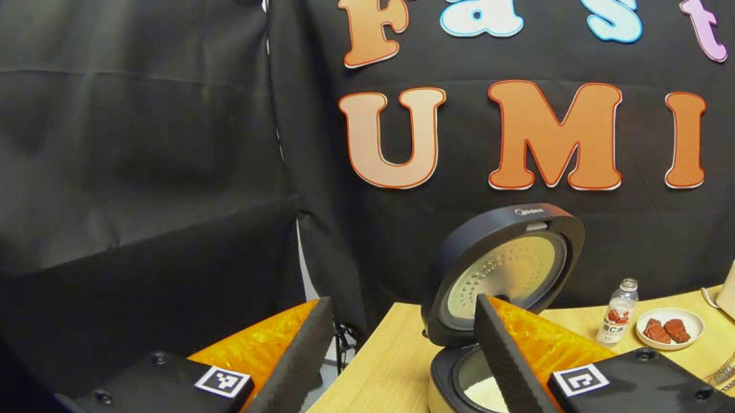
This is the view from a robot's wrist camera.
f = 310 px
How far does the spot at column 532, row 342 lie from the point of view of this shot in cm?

about 9.7 centimeters

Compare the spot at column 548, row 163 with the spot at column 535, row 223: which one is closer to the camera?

the spot at column 535, row 223

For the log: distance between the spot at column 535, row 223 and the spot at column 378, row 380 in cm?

about 47.5 centimeters

